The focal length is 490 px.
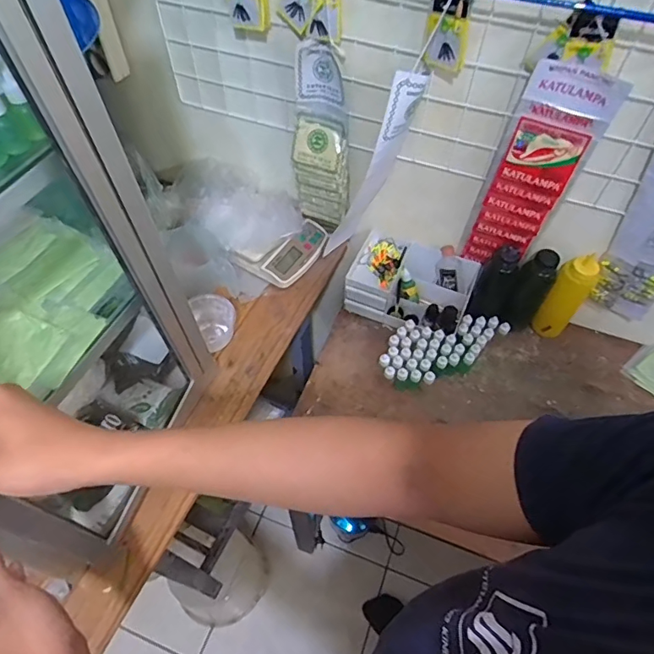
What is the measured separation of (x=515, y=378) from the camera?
0.914 m

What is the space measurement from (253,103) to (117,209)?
45.0 centimetres

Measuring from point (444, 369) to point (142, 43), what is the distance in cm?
75.7

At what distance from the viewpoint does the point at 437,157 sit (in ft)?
2.591

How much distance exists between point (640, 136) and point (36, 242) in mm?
779

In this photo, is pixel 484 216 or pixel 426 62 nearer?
pixel 426 62

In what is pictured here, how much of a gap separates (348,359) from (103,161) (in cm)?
57.9

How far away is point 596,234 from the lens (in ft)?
2.565

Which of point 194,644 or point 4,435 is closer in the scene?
point 4,435

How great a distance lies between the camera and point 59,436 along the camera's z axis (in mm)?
335

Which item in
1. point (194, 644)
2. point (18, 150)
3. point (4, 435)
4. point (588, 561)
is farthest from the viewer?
point (194, 644)

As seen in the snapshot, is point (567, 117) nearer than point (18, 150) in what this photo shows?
No

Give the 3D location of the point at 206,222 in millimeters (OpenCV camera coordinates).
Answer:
(-223, -193, 908)

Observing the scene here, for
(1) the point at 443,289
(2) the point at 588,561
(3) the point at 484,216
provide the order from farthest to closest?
(1) the point at 443,289 > (3) the point at 484,216 > (2) the point at 588,561

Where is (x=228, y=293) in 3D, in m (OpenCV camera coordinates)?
(-0.177, -0.060, 0.883)

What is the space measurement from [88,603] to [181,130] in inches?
31.49

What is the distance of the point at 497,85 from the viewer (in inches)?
26.38

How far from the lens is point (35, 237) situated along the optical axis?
1.989 ft

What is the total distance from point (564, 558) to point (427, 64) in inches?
25.02

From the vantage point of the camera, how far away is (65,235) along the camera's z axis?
61.2 cm

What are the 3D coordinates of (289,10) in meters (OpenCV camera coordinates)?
(-0.052, -0.439, 0.681)

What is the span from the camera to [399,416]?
2.859ft

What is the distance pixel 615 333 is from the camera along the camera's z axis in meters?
0.944
